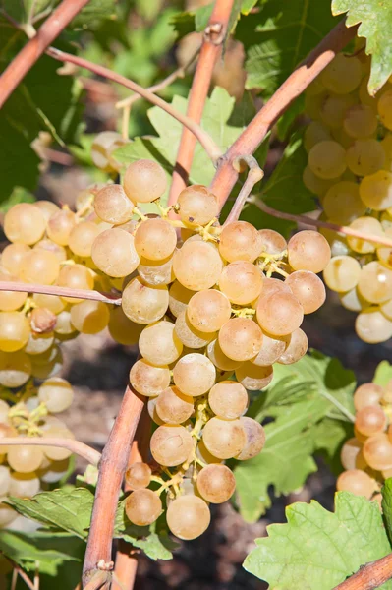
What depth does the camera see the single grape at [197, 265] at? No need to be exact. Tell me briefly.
Roughly 12 in.
